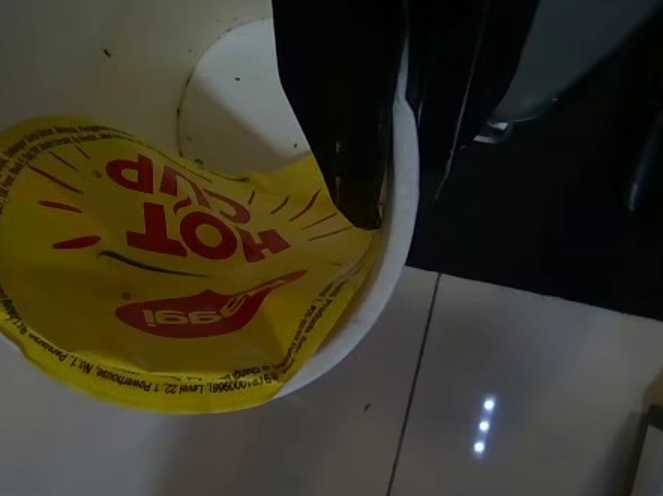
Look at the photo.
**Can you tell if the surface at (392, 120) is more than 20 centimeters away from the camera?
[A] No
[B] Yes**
A

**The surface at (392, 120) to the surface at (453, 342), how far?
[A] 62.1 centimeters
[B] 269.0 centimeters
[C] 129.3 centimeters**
A

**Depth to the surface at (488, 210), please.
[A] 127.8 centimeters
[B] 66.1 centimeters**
B

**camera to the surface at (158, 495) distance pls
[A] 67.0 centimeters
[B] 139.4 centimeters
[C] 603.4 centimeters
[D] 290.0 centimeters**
A

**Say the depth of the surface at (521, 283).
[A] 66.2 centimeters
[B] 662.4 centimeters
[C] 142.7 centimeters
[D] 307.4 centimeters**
A

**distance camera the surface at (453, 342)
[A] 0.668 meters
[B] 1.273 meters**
A

